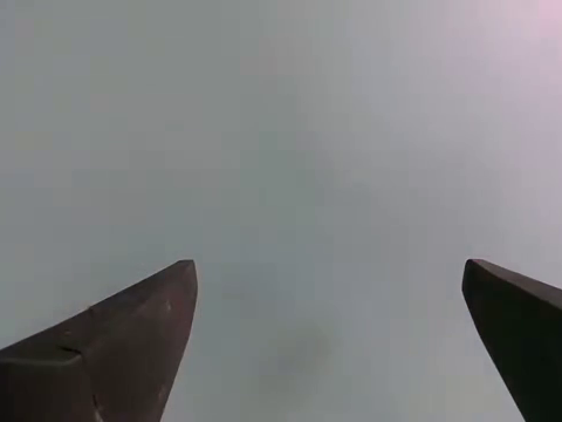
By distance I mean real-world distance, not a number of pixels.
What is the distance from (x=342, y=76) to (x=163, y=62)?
0.06m

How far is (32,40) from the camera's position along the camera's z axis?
12.8 cm

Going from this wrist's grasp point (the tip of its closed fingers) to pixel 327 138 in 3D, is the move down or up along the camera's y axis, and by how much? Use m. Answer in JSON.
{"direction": "up", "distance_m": 0.045}

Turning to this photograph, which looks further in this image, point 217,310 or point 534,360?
point 217,310

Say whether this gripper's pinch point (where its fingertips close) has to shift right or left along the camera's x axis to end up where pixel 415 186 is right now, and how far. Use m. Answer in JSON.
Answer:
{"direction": "right", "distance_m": 0.035}

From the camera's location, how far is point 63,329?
0.07 meters

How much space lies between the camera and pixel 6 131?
0.422 ft

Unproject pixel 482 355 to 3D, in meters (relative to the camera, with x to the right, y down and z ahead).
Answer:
(0.084, 0.060, 0.152)

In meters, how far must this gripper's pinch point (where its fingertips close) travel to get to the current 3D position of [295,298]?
0.04

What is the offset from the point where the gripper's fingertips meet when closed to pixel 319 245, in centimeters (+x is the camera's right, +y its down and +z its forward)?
(-0.3, -0.6, 3.4)

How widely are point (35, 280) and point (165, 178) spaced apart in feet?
0.18

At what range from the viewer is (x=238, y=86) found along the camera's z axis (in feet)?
0.44

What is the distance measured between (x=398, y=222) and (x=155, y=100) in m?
0.10

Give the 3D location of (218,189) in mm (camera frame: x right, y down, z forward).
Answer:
(-22, -8, 137)

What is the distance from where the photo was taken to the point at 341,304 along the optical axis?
14.4 centimetres

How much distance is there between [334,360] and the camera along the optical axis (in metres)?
0.14

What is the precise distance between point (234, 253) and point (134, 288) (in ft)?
0.18

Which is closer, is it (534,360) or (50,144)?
(534,360)

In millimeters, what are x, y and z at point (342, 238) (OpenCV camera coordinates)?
(23, 10, 143)

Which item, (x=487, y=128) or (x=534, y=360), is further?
(x=487, y=128)

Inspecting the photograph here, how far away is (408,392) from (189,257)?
10.1 centimetres

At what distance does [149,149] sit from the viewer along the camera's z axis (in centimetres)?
13.4

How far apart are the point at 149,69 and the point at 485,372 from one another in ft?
0.57

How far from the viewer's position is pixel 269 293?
141 mm

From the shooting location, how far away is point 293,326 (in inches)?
5.62
